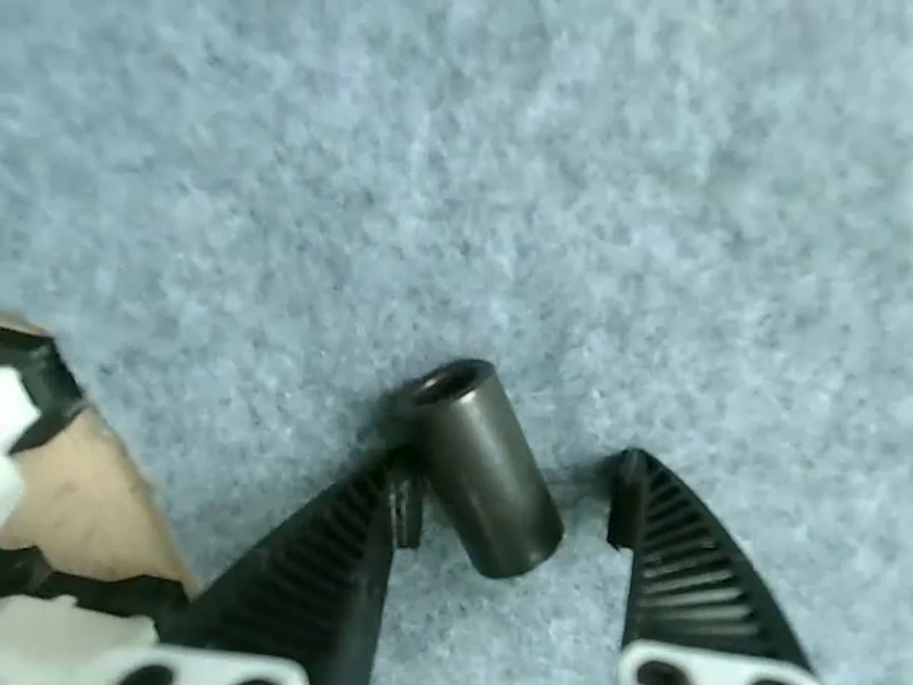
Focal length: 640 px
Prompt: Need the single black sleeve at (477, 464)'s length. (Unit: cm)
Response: Measured along its longest side, the single black sleeve at (477, 464) is about 4 cm.

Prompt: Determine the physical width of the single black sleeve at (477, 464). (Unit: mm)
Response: The width of the single black sleeve at (477, 464) is 17 mm.

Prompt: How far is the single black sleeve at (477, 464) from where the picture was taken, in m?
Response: In camera coordinates, the single black sleeve at (477, 464) has a depth of 0.10 m.

